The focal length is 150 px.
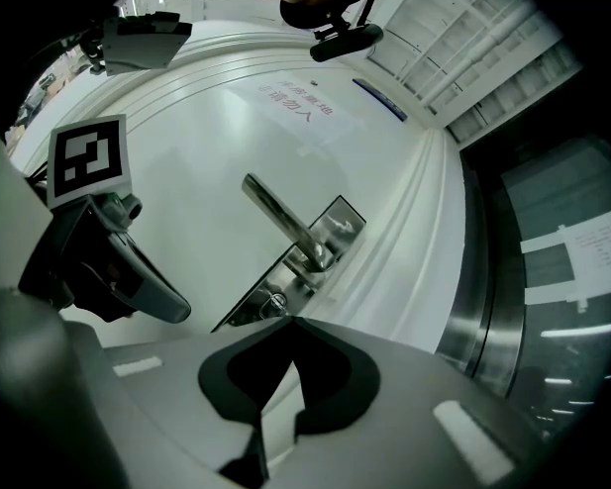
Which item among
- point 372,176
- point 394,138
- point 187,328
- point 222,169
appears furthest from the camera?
point 394,138

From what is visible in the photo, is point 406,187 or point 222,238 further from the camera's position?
point 406,187

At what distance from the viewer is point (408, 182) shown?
0.945ft

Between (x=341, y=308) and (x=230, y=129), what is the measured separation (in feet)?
1.154

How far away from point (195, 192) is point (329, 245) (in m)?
0.215

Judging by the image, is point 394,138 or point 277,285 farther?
point 394,138

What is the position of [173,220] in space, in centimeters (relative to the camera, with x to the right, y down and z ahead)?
(-18.5, -3.4, 16.7)

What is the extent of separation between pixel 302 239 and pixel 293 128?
10.21 inches

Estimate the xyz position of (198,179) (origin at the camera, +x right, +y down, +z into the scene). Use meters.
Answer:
(-0.162, -0.099, 0.187)

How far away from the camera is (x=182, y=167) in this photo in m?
0.182

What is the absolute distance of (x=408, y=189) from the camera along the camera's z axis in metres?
0.277

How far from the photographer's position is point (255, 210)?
20.6cm

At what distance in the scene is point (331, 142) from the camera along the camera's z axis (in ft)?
0.923

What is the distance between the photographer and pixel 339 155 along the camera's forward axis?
0.279 meters

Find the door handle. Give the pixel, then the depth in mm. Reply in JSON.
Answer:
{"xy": [281, 223], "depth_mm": 148}

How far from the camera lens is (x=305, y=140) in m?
0.261

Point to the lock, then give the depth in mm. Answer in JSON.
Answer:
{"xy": [273, 303], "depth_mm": 175}

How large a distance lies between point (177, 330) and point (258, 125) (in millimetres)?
366

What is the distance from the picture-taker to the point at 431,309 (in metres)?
0.217
